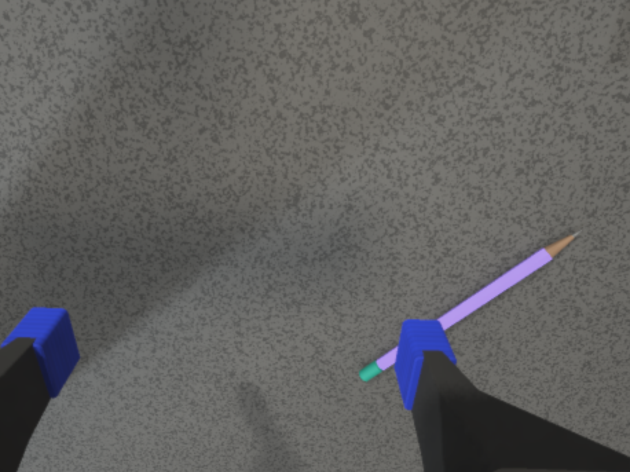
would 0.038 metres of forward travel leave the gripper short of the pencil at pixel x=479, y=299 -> yes
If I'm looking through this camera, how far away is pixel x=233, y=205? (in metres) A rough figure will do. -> about 0.21 metres
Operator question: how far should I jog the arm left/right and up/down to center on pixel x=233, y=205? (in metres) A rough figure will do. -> left: 0.01 metres, up: 0.00 metres
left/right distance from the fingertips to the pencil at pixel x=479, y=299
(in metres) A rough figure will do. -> right: 0.11 metres
